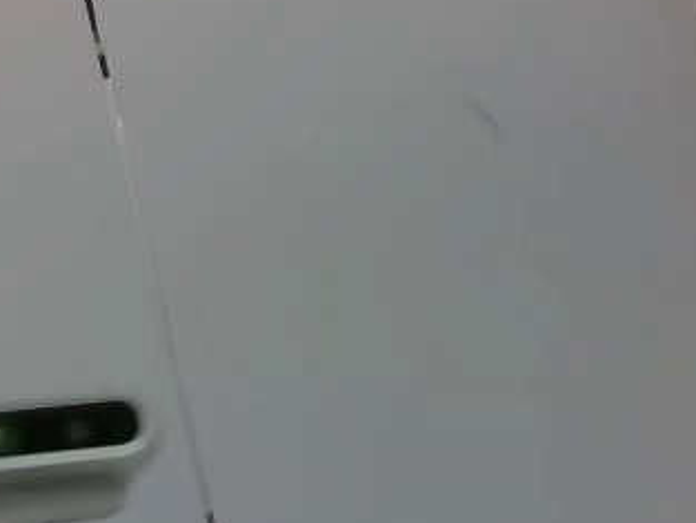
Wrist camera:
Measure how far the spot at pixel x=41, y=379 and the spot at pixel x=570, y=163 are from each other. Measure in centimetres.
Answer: 37.4 centimetres.
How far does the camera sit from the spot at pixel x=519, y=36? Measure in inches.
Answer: 35.8 inches.
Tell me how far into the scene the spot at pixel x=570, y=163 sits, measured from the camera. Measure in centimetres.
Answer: 90.8 centimetres.
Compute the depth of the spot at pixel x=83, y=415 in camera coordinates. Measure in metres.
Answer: 0.459 metres.
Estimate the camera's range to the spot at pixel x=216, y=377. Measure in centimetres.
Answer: 84.9 centimetres.
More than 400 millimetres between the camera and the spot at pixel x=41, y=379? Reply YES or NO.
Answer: YES.
